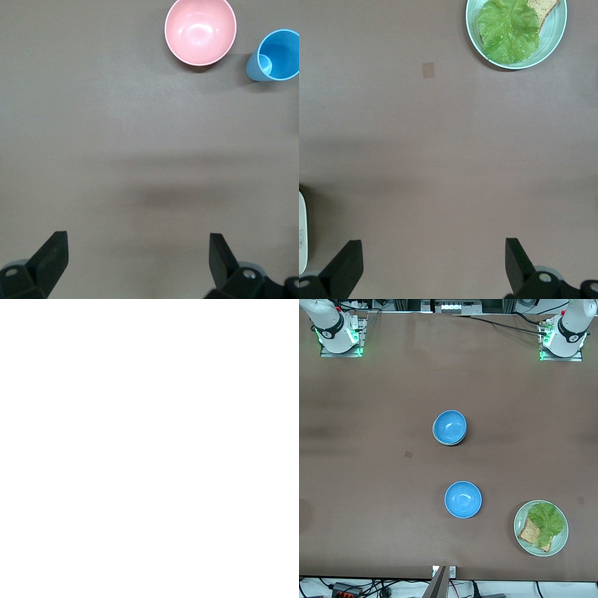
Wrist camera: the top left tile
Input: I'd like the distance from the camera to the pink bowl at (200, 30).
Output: Around 49.0 cm
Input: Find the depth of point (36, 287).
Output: Around 9.1 cm
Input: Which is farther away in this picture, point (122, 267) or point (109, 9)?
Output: Point (122, 267)
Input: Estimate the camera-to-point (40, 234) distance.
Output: Around 59.4 cm
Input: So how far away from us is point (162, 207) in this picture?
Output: Around 56.0 cm
